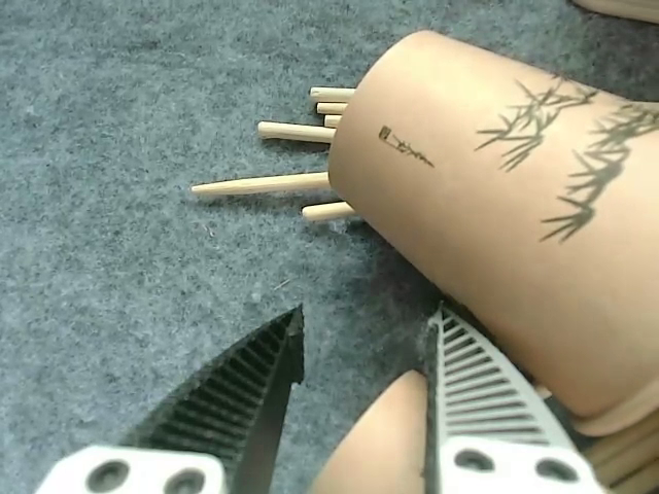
Q1. Pick the farther one: the spot at <133, 231> or the spot at <551, 115>.
A1. The spot at <133, 231>.

Q2. Roughly how far is the spot at <551, 115> from the spot at <605, 228> in the actual scene?
A2. The distance is about 2.5 cm.

Q3. Of the spot at <605, 228> and the spot at <276, 392>, which has the smaller depth?
A3. Pretty sure it's the spot at <605, 228>.

Q4. For the log: distance between the spot at <577, 343> and the spot at <622, 319>?
A4. Close to 0.9 cm.

Q5. What's the straight distance from the spot at <133, 231> over to the spot at <276, 392>?
A5. approx 10.5 cm

Q6. Depth comparison between the spot at <622, 319> and the spot at <359, 45>: which is farther?
A6. The spot at <359, 45> is farther.

Q7. Estimate how far from the lens the spot at <577, 343> is.
A7. That's 8.5 cm.

